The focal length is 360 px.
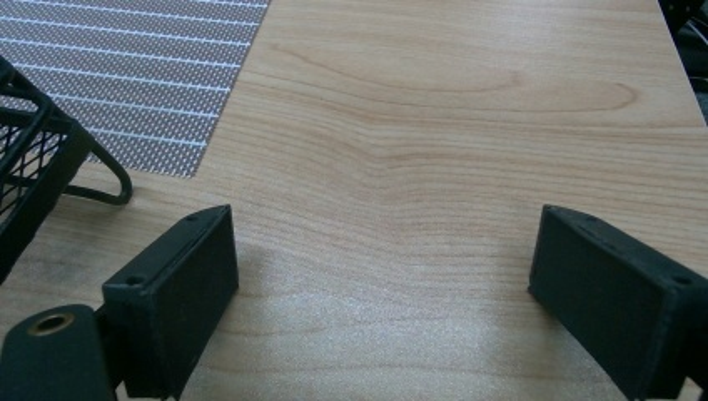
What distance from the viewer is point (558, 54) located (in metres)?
0.147

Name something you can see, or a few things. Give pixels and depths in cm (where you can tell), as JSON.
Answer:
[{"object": "grey striped placemat", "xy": [126, 67], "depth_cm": 14.2}, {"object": "black wire basket", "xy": [29, 171]}]

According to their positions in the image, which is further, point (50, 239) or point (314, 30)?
point (314, 30)

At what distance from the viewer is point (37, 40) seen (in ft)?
0.488

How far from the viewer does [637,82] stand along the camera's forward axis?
0.457 ft

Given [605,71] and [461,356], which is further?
[605,71]

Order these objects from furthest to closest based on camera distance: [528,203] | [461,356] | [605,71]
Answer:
[605,71], [528,203], [461,356]

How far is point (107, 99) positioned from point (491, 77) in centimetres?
14.6

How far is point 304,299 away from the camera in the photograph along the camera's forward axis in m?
0.100

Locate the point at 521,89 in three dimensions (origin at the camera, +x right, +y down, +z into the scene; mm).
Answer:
(65, -43, 137)

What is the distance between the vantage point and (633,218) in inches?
4.42

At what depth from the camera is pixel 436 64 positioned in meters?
0.143

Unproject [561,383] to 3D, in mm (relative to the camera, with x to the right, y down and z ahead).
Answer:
(53, 46, 91)

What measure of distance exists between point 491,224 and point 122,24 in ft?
0.557

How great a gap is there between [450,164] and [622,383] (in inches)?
2.90

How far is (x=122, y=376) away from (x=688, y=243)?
14.9cm

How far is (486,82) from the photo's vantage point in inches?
5.47

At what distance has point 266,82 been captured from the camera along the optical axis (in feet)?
0.454
